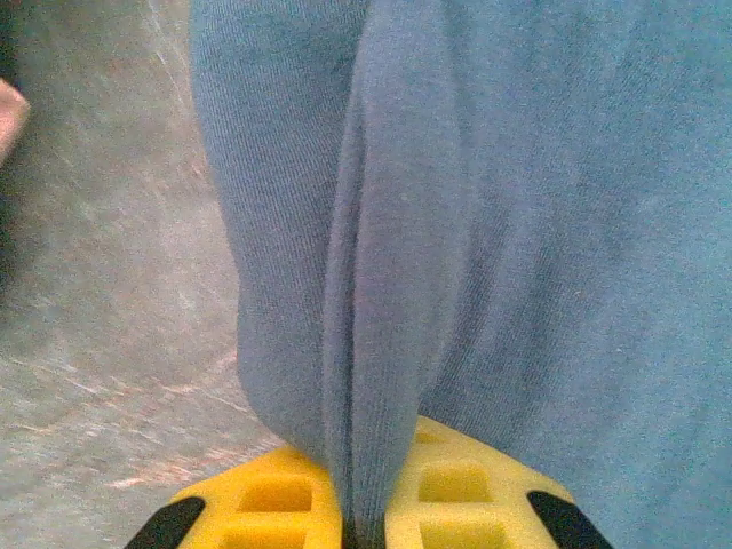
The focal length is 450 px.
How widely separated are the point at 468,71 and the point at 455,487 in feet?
0.419

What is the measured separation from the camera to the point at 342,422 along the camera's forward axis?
6.9 cm

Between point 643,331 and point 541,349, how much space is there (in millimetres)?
38

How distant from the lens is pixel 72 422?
0.578 ft

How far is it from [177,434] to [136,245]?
2.95 inches

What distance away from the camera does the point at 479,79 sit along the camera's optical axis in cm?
14.9

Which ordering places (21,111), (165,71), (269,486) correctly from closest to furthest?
(269,486)
(21,111)
(165,71)

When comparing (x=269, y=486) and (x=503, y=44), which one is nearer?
(x=269, y=486)

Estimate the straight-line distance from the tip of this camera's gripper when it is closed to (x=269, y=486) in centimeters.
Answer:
2.8

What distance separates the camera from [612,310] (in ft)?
0.519

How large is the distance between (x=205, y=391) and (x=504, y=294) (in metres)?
0.117

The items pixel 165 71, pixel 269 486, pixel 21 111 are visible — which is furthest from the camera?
pixel 165 71

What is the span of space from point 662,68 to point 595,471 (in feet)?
0.481

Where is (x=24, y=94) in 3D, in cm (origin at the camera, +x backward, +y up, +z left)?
(-17.6, 7.2, 13.3)

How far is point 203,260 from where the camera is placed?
0.172 m

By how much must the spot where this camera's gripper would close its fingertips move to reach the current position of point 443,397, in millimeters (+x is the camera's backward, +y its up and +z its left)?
(-62, -7, -27)

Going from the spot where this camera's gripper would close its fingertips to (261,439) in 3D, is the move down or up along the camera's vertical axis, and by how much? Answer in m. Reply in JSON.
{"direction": "down", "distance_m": 0.028}

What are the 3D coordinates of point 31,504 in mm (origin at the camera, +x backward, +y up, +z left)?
(-177, -91, 131)

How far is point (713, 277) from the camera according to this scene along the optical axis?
0.521 ft

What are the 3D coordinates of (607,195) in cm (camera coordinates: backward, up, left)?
(-16.1, 2.9, -8.9)

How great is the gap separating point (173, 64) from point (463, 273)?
0.136m

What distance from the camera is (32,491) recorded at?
0.177m

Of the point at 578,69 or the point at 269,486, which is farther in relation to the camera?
the point at 578,69

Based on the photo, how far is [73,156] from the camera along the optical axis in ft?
0.575

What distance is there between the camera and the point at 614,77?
16.1cm

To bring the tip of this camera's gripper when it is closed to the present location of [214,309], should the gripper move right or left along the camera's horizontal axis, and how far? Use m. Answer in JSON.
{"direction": "left", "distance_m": 0.057}

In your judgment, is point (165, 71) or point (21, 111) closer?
point (21, 111)
